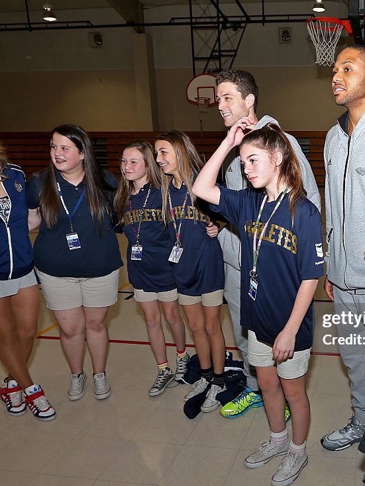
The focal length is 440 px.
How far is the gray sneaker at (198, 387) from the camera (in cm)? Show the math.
Edges: (186, 400), (207, 379)
True size parallel to the image plane ≈ 21.1 cm
Size in pixels = √((207 - 186)² + (400 - 379)²) = 30 px
Distance = focal length × true size / size in pixels = 440 × 21.1 / 30 = 309.5 cm
